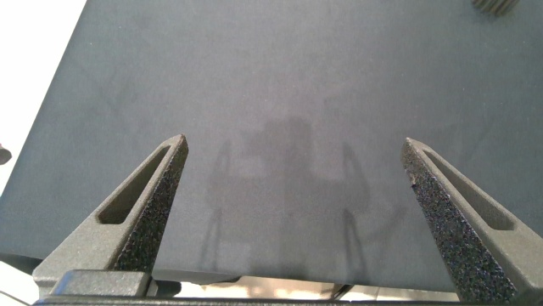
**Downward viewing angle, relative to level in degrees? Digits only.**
69

